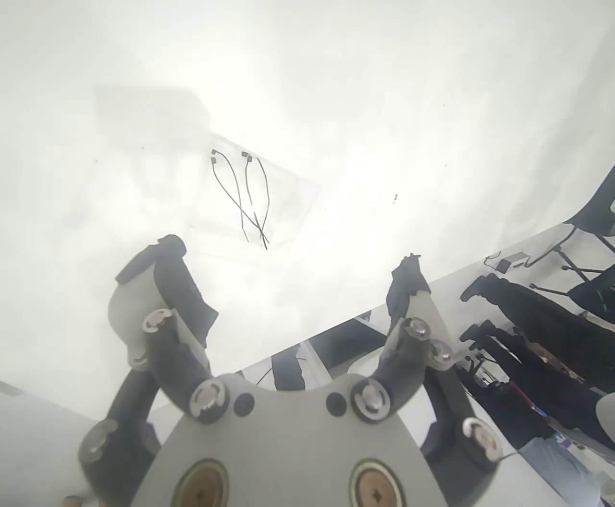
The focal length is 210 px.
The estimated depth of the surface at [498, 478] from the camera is 10 in.
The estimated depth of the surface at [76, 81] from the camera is 5 in.
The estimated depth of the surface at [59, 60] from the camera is 5 in.
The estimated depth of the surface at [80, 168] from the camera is 6 in.
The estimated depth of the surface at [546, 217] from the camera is 17 in.
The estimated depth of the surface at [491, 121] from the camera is 11 in.
